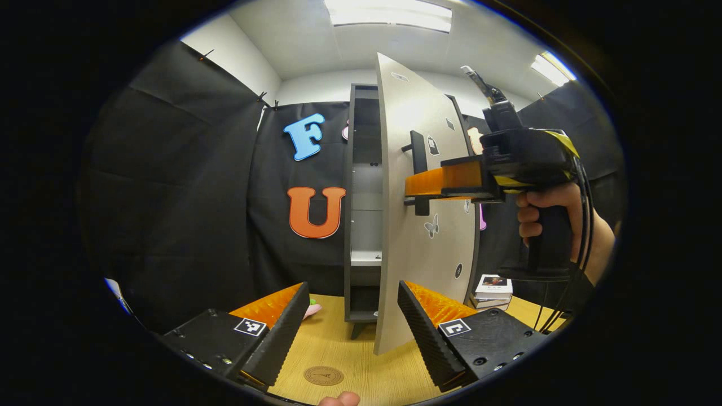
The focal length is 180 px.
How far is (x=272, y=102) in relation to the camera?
40.14 inches

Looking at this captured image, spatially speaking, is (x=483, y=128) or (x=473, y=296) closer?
(x=473, y=296)

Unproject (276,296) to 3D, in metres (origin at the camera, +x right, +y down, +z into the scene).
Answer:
(-0.061, 0.078, 0.108)

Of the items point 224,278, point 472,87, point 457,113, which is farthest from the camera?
point 472,87

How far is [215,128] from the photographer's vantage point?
0.62 m

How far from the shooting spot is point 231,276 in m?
0.70

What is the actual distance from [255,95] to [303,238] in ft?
3.48

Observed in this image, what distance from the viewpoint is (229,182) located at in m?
0.75

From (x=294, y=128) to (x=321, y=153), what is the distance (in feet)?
0.94

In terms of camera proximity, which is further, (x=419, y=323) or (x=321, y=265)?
(x=321, y=265)

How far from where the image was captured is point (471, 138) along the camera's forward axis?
925 mm

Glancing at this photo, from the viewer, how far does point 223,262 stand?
67.0cm

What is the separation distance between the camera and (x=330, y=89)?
4.648ft

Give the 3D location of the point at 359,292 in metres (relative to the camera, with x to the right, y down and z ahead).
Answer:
(0.001, 0.367, 0.589)

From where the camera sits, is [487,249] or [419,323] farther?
[487,249]

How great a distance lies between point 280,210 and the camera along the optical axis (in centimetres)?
88.2

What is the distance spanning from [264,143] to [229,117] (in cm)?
30.7

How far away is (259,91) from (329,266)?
183.6cm

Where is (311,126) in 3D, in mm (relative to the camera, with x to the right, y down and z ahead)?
(-286, -538, 977)

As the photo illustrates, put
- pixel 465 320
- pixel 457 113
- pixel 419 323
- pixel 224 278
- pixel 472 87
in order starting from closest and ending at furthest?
pixel 465 320 < pixel 419 323 < pixel 457 113 < pixel 224 278 < pixel 472 87

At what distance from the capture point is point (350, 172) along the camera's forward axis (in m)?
0.44

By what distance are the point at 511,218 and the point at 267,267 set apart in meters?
1.51

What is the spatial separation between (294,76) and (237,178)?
1685mm
